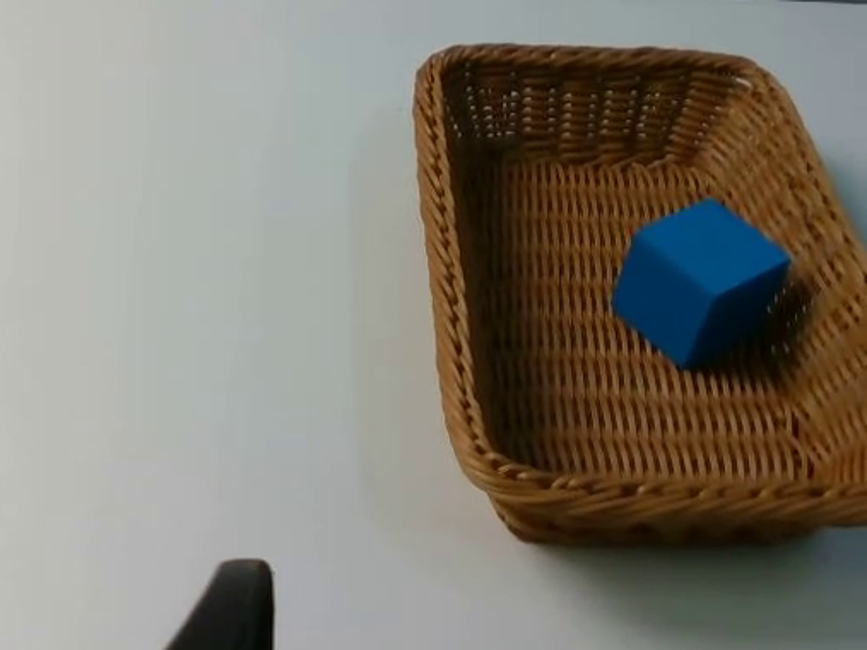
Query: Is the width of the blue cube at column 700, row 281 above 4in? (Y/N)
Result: N
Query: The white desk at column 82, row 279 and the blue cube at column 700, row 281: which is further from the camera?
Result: That would be the white desk.
